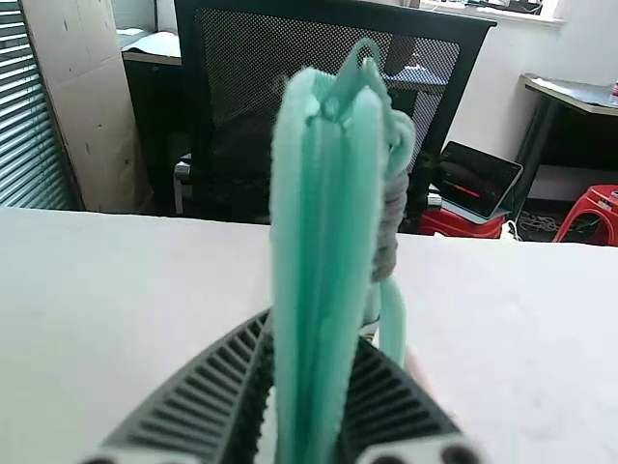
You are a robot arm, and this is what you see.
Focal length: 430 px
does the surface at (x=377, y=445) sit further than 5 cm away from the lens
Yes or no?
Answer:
Yes.
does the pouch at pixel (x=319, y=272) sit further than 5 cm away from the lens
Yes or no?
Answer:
Yes.
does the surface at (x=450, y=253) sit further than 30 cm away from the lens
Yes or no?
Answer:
Yes.
